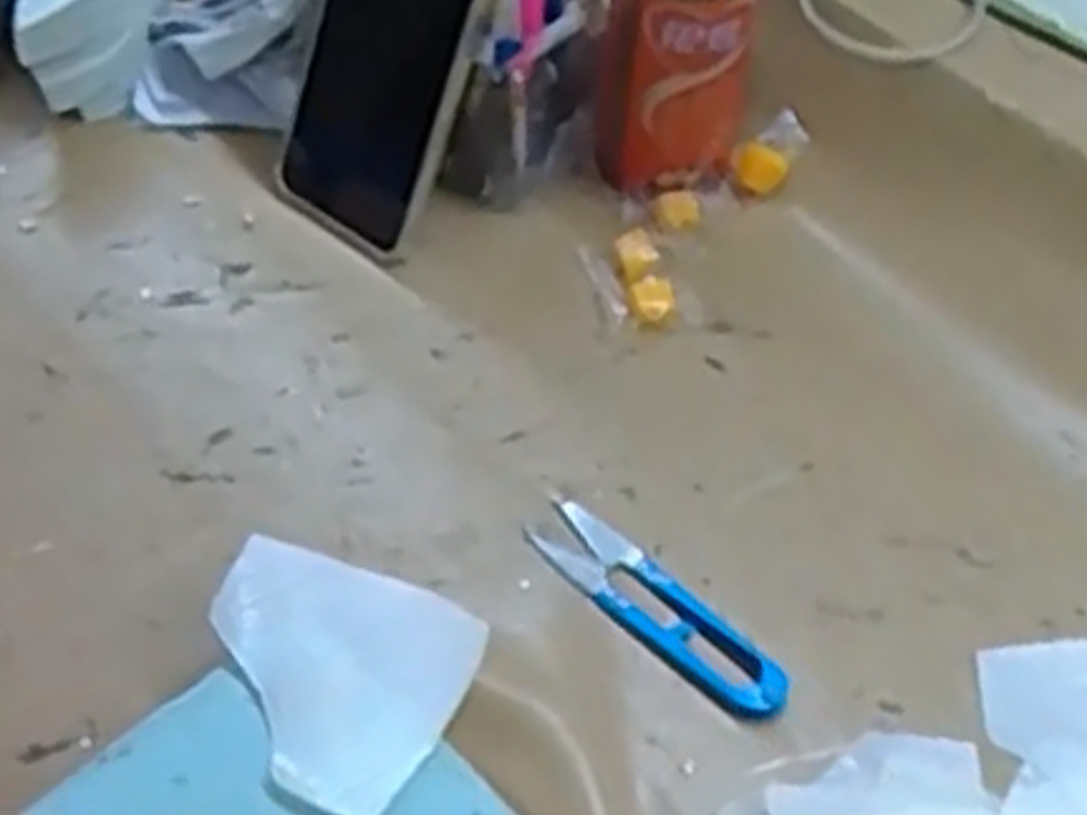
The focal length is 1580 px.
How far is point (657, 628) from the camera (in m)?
0.584
